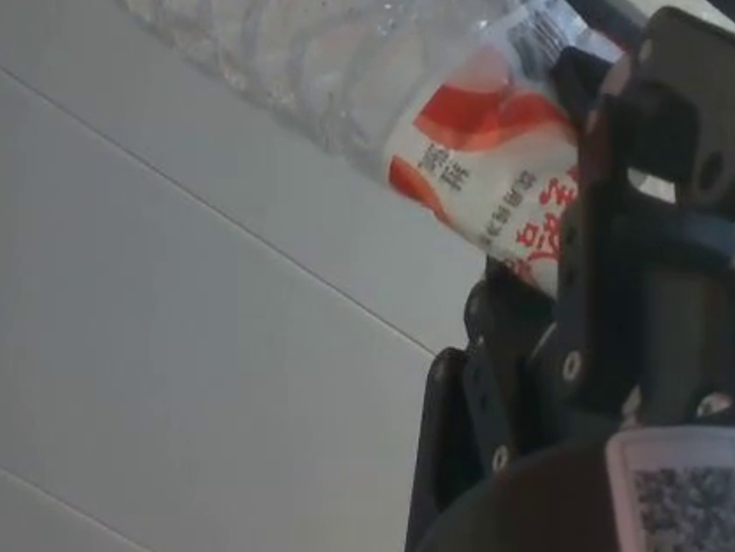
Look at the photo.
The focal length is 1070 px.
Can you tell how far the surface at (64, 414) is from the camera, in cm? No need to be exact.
133 cm.

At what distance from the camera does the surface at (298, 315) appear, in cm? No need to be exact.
133 cm.

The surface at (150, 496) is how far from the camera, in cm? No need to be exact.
135 cm.

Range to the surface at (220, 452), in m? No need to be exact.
1.35 m.

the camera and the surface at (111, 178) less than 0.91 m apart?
No.

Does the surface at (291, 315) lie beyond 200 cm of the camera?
No.

